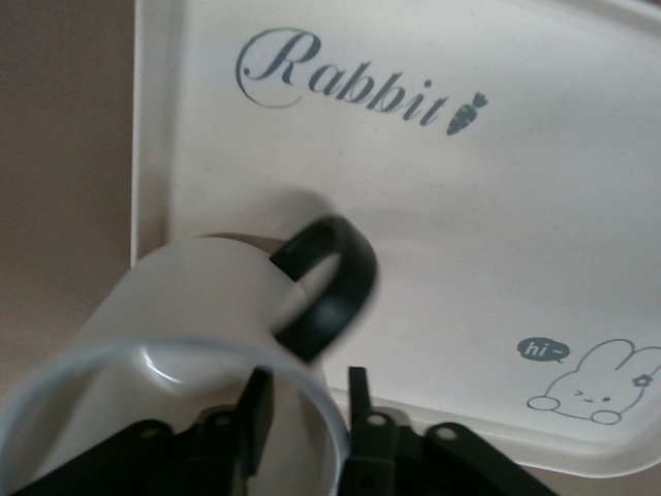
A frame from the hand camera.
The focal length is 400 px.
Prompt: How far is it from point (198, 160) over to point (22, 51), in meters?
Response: 0.067

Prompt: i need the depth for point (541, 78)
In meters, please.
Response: 0.134

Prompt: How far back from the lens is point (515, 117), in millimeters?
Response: 141

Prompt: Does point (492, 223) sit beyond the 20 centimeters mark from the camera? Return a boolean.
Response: False

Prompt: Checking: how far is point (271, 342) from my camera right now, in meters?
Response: 0.123

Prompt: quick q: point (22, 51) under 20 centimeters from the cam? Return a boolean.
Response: True

